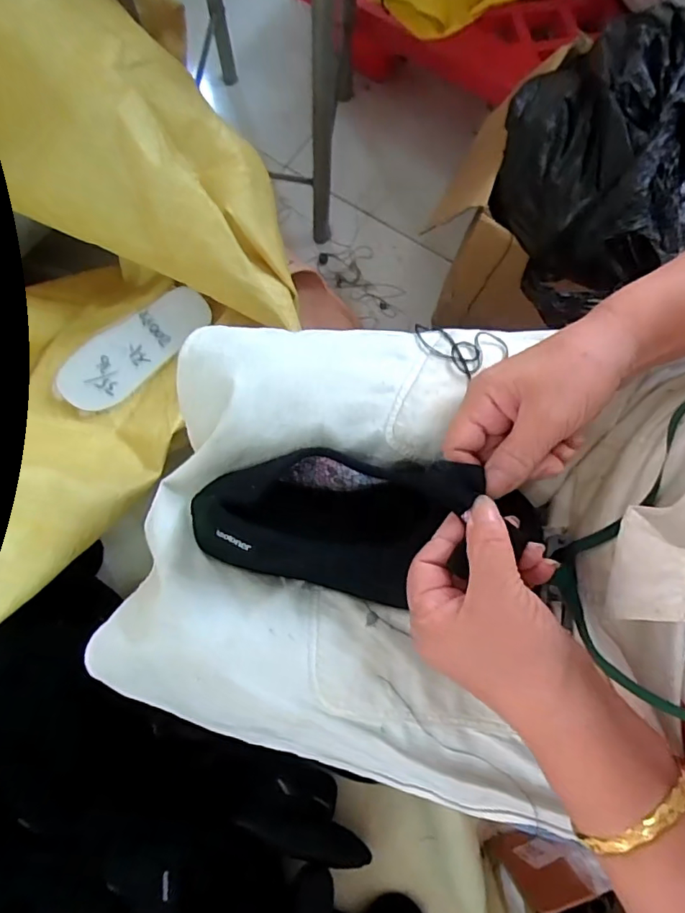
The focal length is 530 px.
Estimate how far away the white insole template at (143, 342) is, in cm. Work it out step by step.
Edges: (67, 403), (198, 293)
Physical span across the view ≈ 20.5 cm
Span in pixels = √((198 - 67)² + (403 - 293)²) = 171 px
Distance = focal length × physical span / span in pixels = 530 × 20.5 / 171 = 63.5 cm
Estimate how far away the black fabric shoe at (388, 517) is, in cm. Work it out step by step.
Edges: (190, 502), (542, 539)
Physical span across the view ≈ 22.3 cm
Span in pixels = √((542 - 190)² + (539 - 502)²) = 354 px
Distance = focal length × physical span / span in pixels = 530 × 22.3 / 354 = 33.4 cm
